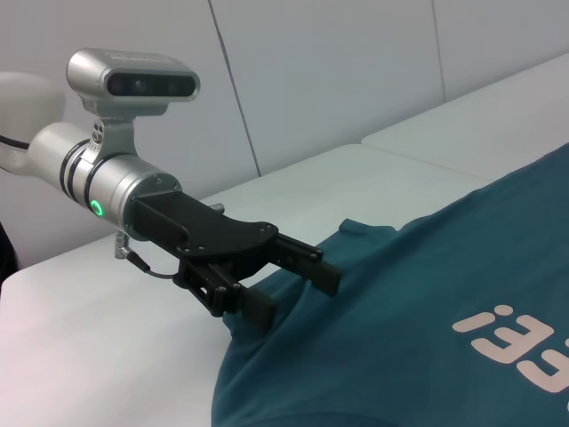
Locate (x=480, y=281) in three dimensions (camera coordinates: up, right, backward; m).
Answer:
(-0.058, 0.167, -0.473)

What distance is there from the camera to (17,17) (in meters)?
0.725

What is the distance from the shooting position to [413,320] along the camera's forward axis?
1.466 ft

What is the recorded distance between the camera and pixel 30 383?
0.524 metres

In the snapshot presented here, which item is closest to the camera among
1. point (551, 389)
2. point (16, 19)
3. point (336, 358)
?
point (551, 389)

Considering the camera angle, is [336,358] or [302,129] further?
[302,129]

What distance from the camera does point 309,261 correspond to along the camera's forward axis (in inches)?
15.56

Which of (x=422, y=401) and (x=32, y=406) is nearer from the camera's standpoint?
(x=422, y=401)

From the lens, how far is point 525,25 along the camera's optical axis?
104.5 centimetres

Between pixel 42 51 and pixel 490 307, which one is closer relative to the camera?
pixel 490 307

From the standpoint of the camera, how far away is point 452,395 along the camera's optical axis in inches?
14.42

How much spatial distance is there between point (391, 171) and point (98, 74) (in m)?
0.496

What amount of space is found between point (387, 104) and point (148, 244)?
49.9 cm

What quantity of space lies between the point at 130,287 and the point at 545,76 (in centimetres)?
81.9

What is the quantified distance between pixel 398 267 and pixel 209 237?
226mm

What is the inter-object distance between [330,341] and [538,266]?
0.193 meters

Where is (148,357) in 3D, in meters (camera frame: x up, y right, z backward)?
(-0.135, -0.134, -0.515)

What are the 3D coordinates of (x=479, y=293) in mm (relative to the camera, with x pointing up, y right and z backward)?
(-66, 161, -459)

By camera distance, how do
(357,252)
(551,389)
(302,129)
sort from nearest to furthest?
(551,389), (357,252), (302,129)

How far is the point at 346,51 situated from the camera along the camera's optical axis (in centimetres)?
92.3

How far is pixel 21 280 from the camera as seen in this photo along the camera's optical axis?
2.519ft

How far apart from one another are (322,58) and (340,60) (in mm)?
34

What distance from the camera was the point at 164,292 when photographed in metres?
0.628
